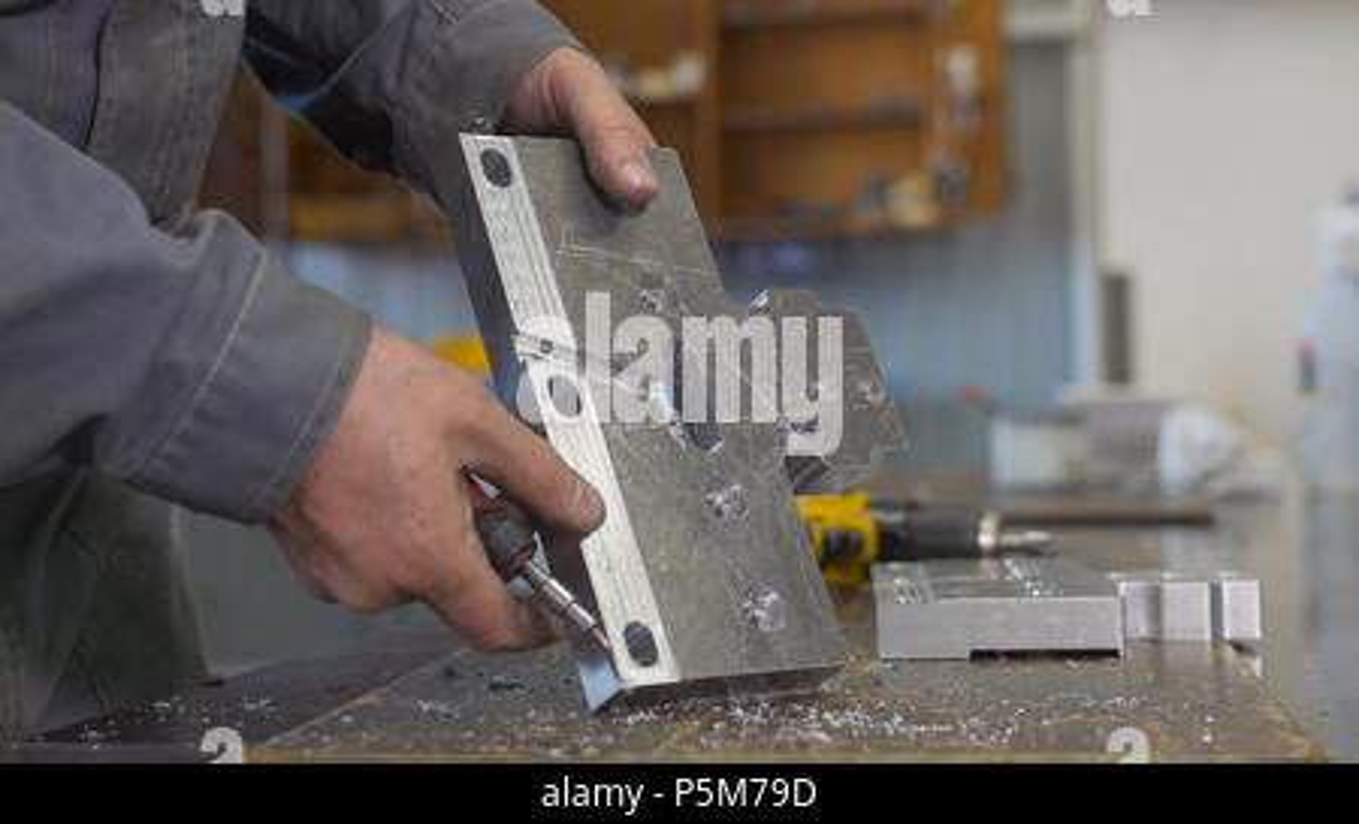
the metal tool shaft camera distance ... 870mm
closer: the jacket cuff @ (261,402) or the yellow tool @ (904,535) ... the jacket cuff
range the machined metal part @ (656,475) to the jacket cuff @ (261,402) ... 172mm
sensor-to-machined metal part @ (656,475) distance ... 903mm
